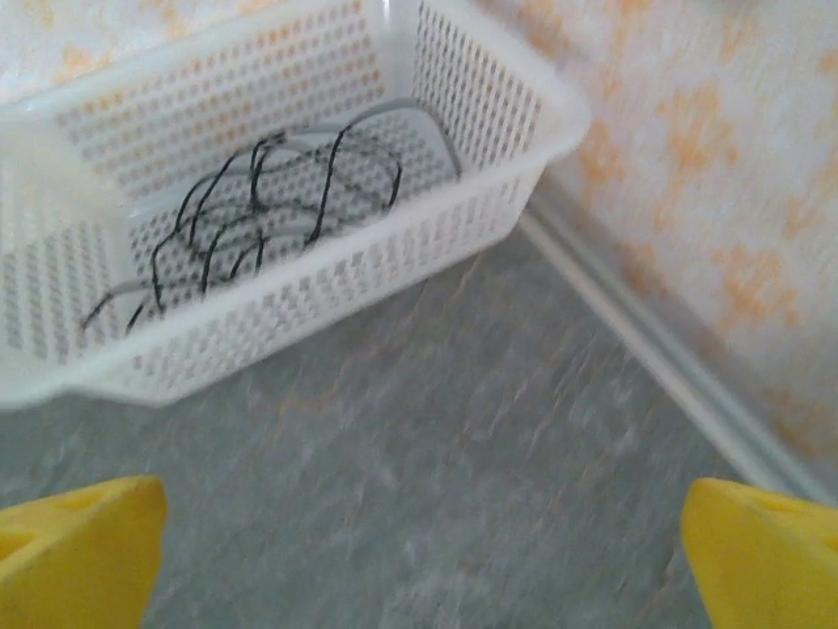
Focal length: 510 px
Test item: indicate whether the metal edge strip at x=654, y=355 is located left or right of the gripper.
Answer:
right
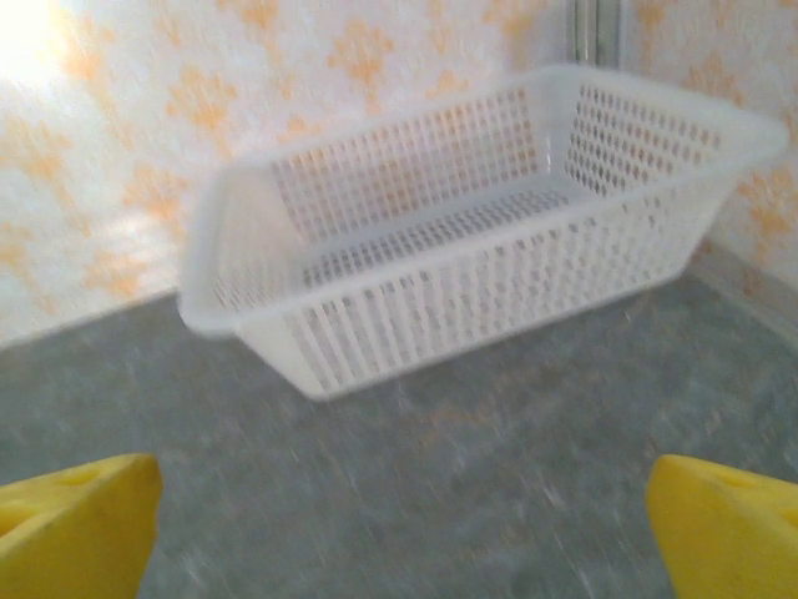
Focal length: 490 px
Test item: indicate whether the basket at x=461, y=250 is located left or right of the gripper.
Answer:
right
